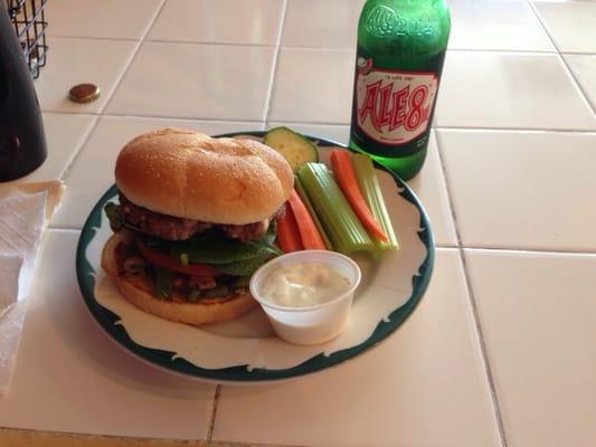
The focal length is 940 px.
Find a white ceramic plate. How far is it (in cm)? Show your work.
Position in the image: (254, 330)
Edges: (106, 330), (428, 279)
Apparent size = √((428 − 106)² + (330 − 279)²) = 326 px
Real size ≈ 20.6 cm
Distance from the camera = focal length × real size ÷ apparent size = 940 × 20.6 ÷ 326 = 59.4 cm
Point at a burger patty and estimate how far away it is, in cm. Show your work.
Position in the image: (186, 225)
Edges: (122, 218), (266, 231)
Apparent size = √((266 − 122)² + (231 − 218)²) = 145 px
Real size ≈ 9.3 cm
Distance from the camera = focal length × real size ÷ apparent size = 940 × 9.3 ÷ 145 = 60.3 cm
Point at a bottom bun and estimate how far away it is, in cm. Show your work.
Position in the image: (172, 305)
Edges: (102, 267), (235, 317)
Apparent size = √((235 − 102)² + (317 − 267)²) = 142 px
Real size ≈ 9.2 cm
Distance from the camera = focal length × real size ÷ apparent size = 940 × 9.2 ÷ 142 = 60.9 cm
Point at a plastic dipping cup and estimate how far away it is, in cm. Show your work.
Position in the image: (310, 315)
Edges: (273, 326), (357, 266)
Apparent size = √((357 − 273)² + (326 − 266)²) = 103 px
Real size ≈ 6.3 cm
Distance from the camera = focal length × real size ÷ apparent size = 940 × 6.3 ÷ 103 = 57.5 cm
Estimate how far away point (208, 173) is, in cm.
59.4
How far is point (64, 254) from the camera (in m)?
0.682
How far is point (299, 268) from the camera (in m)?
0.608
